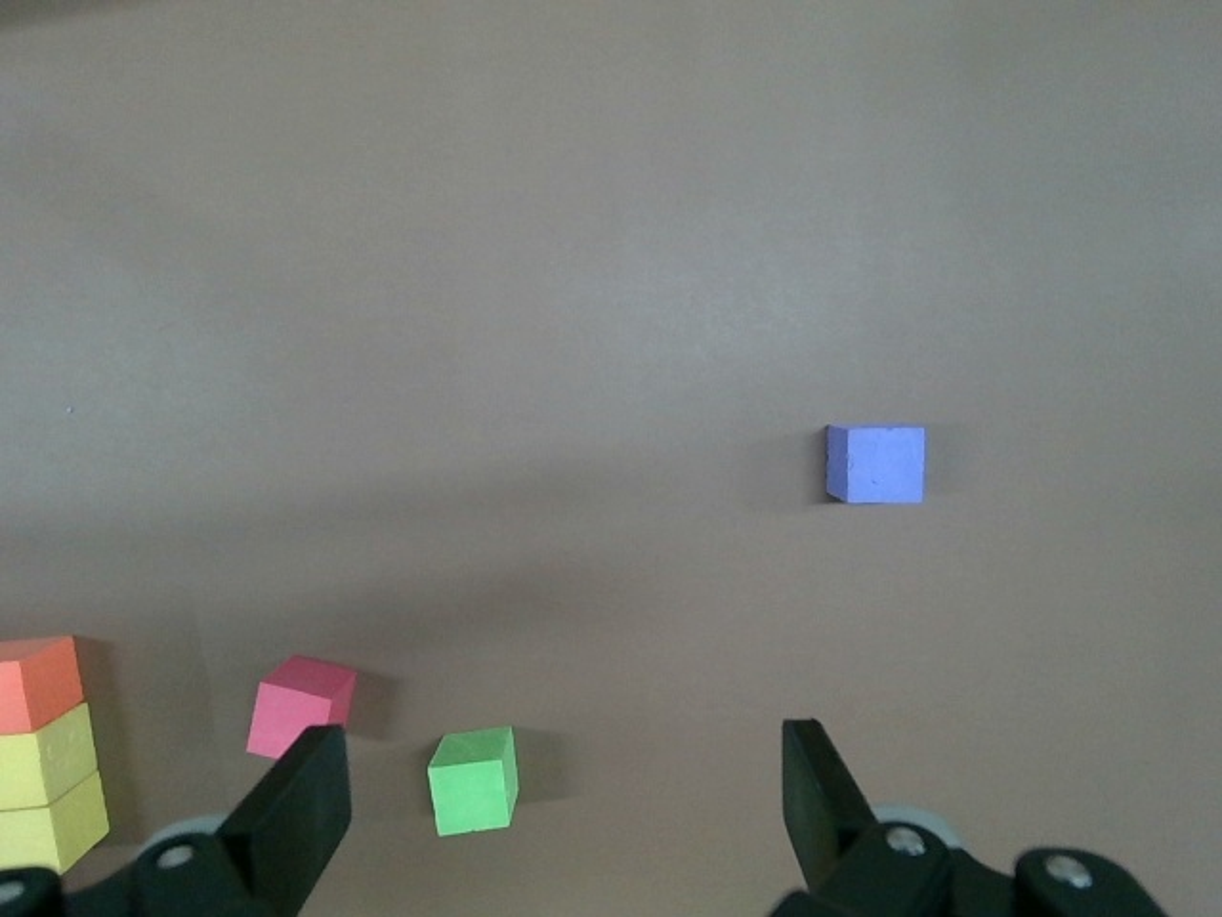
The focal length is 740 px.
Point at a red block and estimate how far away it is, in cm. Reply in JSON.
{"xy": [41, 673], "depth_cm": 60.2}
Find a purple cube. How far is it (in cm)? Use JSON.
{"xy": [875, 463], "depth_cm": 55.9}
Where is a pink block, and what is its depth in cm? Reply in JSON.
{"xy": [308, 692], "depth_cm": 58.7}
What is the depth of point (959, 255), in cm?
60.3
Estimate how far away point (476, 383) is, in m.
0.616
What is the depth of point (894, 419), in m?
0.617
